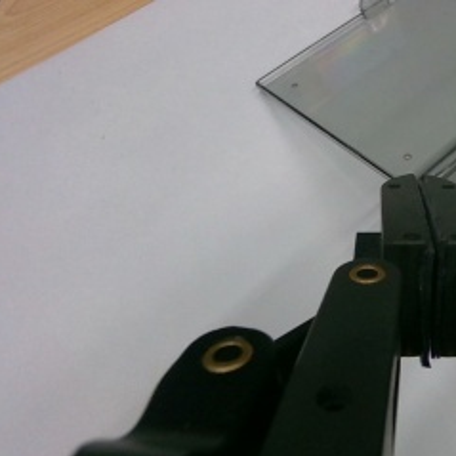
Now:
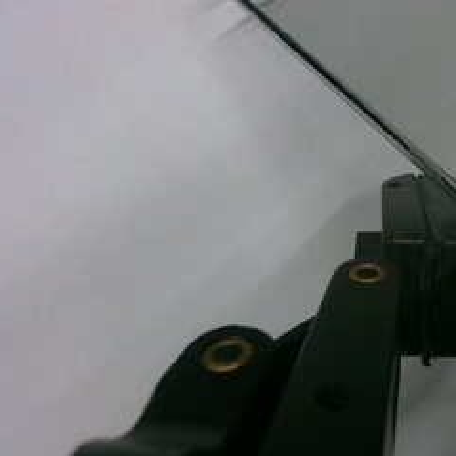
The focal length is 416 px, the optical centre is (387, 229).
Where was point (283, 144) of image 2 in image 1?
[283, 153]
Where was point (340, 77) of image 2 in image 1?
[314, 117]
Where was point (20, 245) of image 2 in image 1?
[140, 209]
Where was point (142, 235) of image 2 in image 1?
[207, 202]
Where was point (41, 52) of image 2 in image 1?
[148, 111]
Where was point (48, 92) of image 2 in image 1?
[153, 131]
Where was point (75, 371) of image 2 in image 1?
[172, 270]
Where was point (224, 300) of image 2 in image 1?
[252, 232]
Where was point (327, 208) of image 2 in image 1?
[308, 184]
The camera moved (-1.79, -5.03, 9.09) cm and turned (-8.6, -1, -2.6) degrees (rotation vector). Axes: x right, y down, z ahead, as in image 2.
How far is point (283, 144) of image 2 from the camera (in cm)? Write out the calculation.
Match in image 1: (283, 153)
Lens distortion: small
Without the rotation = (283, 153) rotated by (8.6, 1, 2.6) degrees = (292, 82)
Shift in y = 82 - 144 = -62 px
Pixels from centre = 82 - 229 = -147 px
Depth = (focal length · move down - pixels from centre · move ahead) / shift = (416 · (-5.03) - (-147) · 9.09) / (-62) = (-2092.48 - (-1336.23)) / (-62) = -756.25 / (-62) = 12.2 cm
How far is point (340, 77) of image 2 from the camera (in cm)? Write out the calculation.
Match in image 1: (314, 117)
Lens distortion: small
Without the rotation = (314, 117) rotated by (8.6, 1, 2.6) degrees = (325, 44)
Shift in y = 44 - 77 = -33 px
Pixels from centre = 44 - 229 = -185 px
Depth = (focal length · move down - pixels from centre · move ahead) / shift = (416 · (-5.03) - (-185) · 9.09) / (-33) = (-2092.48 - (-1681.65)) / (-33) = -410.83 / (-33) = 12.4 cm
